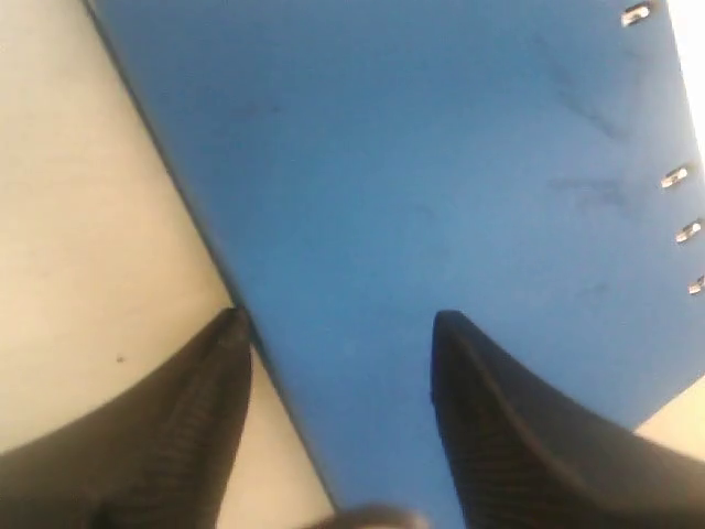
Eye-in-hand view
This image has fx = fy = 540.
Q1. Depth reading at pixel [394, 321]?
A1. 15.1 centimetres

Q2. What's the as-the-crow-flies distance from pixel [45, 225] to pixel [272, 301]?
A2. 5.1 centimetres

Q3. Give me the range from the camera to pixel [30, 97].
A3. 10.9 centimetres

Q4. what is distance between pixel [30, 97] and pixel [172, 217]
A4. 3.6 centimetres

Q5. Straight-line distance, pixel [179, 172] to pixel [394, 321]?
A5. 7.0 centimetres

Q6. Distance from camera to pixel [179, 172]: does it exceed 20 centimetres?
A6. No

